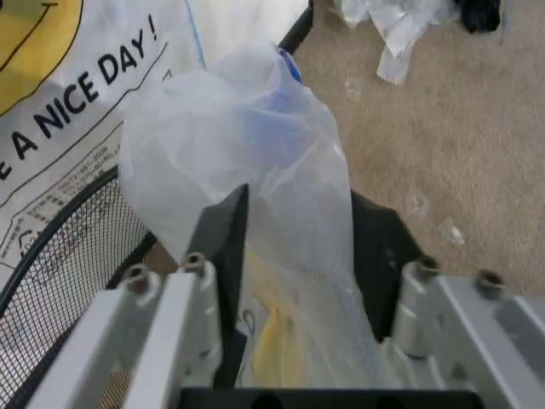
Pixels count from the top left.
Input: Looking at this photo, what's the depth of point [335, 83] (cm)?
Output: 64.5 cm
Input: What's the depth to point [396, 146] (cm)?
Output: 59.1 cm
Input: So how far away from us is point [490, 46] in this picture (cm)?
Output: 63.5 cm
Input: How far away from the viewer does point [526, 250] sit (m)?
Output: 0.507 m
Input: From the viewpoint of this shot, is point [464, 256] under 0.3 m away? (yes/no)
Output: no
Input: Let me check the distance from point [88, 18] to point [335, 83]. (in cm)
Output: 51.7 cm
